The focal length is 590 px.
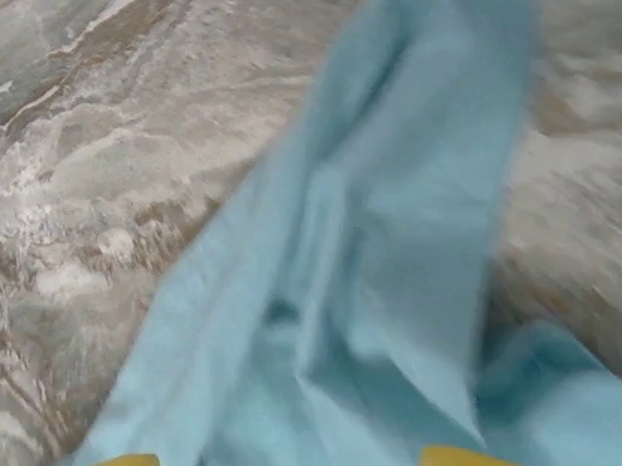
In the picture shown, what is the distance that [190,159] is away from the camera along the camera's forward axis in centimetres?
21.0

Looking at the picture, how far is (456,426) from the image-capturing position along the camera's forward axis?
0.530 ft

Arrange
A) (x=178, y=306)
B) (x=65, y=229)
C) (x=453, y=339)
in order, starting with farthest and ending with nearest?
(x=65, y=229)
(x=178, y=306)
(x=453, y=339)

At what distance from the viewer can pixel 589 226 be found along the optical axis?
0.16 metres

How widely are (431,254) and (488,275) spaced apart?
0.02m

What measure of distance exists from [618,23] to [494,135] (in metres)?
0.04

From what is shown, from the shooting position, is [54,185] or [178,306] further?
[54,185]

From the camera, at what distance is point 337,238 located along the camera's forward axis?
0.17m

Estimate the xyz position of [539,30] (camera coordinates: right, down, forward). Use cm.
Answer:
(6.3, -5.6, 16.6)

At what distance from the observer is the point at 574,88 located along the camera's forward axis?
163 mm

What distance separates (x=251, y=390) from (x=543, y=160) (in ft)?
0.38

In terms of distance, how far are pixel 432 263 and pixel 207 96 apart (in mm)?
98

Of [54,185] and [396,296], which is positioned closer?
[396,296]

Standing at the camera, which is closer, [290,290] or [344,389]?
[344,389]

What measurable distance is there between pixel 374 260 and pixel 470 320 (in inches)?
1.27

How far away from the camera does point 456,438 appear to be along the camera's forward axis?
0.16 meters

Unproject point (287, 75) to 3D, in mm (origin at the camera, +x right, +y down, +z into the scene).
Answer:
(-8, -52, 195)

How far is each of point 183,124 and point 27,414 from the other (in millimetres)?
148

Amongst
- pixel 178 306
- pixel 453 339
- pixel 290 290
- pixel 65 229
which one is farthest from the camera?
pixel 65 229

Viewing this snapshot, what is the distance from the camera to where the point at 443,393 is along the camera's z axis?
162 millimetres

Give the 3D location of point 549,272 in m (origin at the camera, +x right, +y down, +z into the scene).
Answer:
(0.067, 0.011, 0.167)

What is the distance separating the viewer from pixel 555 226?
0.17 meters

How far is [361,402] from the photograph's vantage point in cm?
16.4
